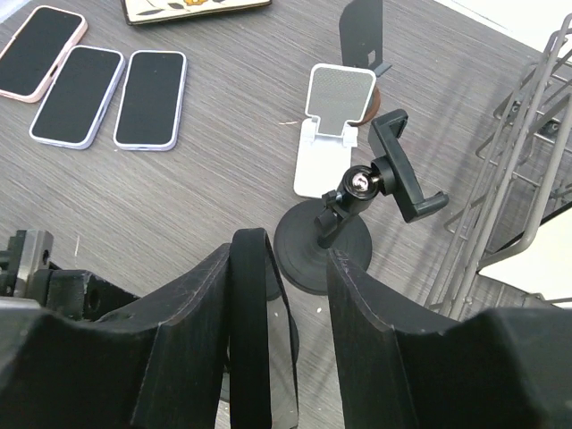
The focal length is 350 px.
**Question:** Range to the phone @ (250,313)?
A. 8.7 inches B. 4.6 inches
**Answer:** B.

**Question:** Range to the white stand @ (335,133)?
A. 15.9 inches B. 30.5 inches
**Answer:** A.

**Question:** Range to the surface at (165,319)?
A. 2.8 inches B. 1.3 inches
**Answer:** A.

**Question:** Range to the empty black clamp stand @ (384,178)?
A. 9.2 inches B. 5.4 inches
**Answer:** A.

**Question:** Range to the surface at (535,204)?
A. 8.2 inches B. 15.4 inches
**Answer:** A.

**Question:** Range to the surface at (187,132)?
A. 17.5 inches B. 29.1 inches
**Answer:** A.

